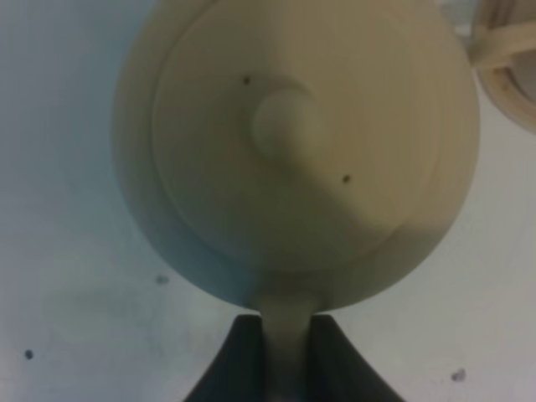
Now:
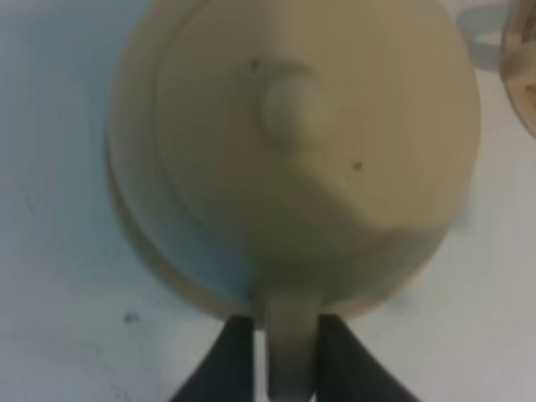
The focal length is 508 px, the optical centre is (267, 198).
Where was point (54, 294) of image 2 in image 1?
[97, 260]
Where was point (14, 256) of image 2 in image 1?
[63, 229]
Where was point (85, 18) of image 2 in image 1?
[118, 25]
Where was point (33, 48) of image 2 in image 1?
[74, 51]
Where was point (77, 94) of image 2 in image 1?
[112, 89]
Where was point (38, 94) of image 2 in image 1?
[79, 90]
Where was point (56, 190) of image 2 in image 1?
[97, 172]
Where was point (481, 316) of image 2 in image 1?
[467, 276]
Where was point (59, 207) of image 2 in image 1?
[100, 186]
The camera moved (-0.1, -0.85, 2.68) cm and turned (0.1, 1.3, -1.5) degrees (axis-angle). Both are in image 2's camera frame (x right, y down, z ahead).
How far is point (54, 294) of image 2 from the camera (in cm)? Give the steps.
Same point in image 1: (97, 260)
Lens distortion: small
Corrected for the turn = (97, 260) rotated by (-0.1, -1.3, 1.5) degrees = (82, 257)
Parallax in y = 257 − 294 = -37 px
Pixels from centre = 257 − 198 = 59 px
Depth = (focal length × move down − pixels from centre × move ahead) / parallax = (508 × (-0.85) − 59 × 2.68) / (-37) = (-431.8 − 158.12) / (-37) = -589.92 / (-37) = 15.9 cm
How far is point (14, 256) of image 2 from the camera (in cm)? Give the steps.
Same point in image 1: (63, 229)
Lens distortion: small
Corrected for the turn = (63, 229) rotated by (-0.1, -1.3, 1.5) degrees = (49, 225)
Parallax in x = 49 − 14 = 35 px
Pixels from centre = 49 − 267 = -218 px
Depth = (focal length × move right − pixels from centre × move ahead) / parallax = (508 × (-0.1) − (-218) × 2.68) / 35 = (-50.8 − (-584.24)) / 35 = 533.44 / 35 = 15.2 cm
